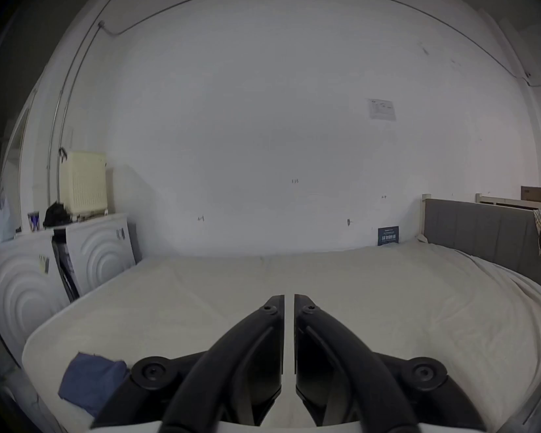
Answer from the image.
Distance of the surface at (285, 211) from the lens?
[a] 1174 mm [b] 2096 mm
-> a
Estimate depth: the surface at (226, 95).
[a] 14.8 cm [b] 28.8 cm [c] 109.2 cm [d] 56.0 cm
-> c
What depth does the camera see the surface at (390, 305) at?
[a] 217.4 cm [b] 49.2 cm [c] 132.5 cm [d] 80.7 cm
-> b
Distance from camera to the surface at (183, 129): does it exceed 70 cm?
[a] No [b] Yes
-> b
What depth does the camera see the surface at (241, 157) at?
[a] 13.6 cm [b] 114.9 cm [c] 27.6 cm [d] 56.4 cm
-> b
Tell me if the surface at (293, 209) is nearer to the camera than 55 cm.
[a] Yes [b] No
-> b
